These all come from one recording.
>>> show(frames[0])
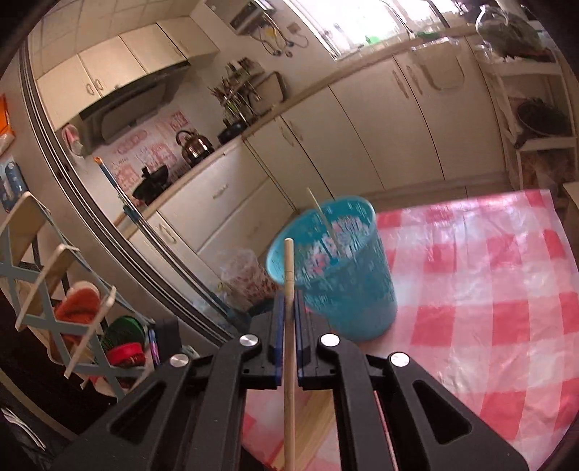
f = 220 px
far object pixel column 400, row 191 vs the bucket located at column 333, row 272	Pixel column 400, row 191.
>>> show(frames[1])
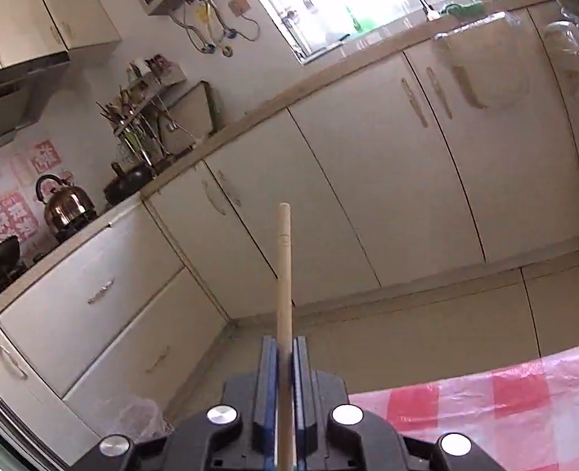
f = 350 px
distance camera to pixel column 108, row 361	101.5 cm.
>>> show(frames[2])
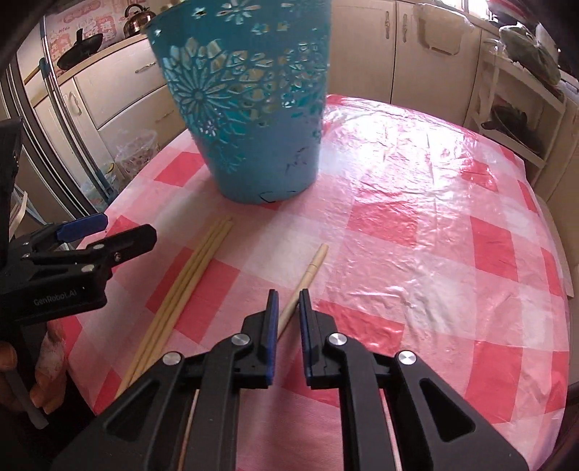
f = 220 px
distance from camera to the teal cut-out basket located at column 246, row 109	10.7 cm.
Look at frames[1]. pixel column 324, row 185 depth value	104.3 cm.
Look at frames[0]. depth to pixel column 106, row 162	118.0 cm.
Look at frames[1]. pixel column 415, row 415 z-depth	28.6 cm.
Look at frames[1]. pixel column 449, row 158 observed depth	84.9 cm.
